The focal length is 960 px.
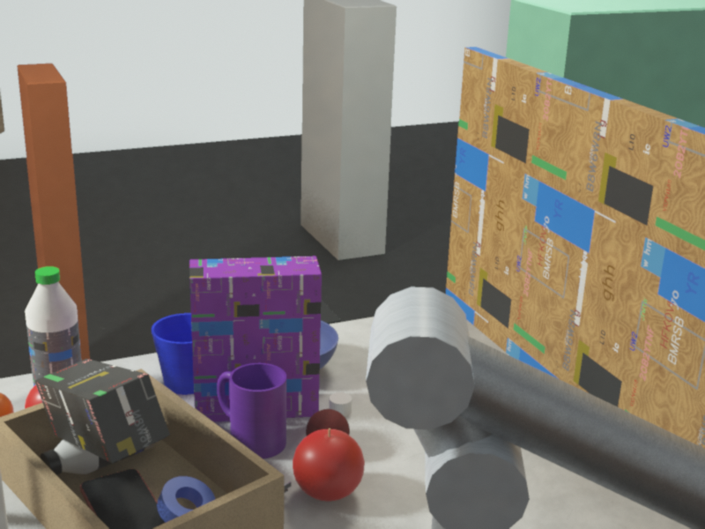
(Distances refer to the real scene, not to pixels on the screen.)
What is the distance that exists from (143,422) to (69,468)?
0.182m

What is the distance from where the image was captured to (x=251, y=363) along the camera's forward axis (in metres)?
1.222

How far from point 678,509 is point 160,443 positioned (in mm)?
657

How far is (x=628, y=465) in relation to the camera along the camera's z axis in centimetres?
81.0

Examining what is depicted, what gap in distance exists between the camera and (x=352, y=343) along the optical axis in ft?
4.891

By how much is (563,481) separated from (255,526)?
388 millimetres

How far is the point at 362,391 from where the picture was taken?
1357mm

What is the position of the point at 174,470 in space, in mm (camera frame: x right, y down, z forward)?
(-215, 249, 1167)

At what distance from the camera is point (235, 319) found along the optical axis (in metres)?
1.219

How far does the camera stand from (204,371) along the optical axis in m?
1.241

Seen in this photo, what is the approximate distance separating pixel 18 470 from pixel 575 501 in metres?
0.646

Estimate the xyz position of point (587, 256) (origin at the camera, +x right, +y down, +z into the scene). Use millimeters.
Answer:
(307, -11, 1258)

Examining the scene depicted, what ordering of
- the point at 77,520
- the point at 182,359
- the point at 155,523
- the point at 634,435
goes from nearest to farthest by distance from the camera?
the point at 634,435 < the point at 77,520 < the point at 155,523 < the point at 182,359

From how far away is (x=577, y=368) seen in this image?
1311 millimetres

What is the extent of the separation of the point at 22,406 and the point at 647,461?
0.843 metres

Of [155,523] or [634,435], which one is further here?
[155,523]

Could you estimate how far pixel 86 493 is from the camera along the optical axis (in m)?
1.107

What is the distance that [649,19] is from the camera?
79.37 inches

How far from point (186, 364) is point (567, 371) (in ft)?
1.717

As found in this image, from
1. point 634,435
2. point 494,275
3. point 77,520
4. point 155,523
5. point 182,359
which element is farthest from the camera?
point 494,275

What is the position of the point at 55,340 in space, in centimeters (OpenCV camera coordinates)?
(-39.1, 10.0, 126.6)

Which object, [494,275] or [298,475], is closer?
[298,475]
